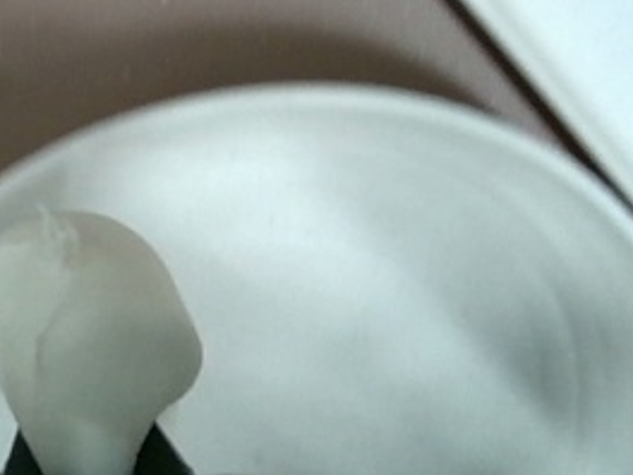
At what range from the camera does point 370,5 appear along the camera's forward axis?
7.52 inches

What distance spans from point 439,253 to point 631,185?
45 mm

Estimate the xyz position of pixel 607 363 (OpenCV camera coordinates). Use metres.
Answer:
(0.065, 0.028, 0.231)

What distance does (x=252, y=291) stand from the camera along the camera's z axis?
0.210 m

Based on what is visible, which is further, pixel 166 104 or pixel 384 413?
pixel 384 413

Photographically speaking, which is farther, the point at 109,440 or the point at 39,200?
the point at 39,200

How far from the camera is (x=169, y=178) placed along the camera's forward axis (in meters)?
0.191

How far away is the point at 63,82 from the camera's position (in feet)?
0.596

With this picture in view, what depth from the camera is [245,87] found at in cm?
19.2

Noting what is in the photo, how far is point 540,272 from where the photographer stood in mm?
220

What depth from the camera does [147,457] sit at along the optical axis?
0.137 meters

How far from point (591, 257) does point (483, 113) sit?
39 mm

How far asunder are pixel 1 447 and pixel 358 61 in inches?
4.34

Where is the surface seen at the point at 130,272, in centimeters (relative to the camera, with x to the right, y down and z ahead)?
(-2.5, 0.5, 12.6)

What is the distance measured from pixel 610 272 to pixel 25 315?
0.455 feet

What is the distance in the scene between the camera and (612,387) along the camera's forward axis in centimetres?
23.4

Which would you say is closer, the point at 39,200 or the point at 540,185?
the point at 39,200
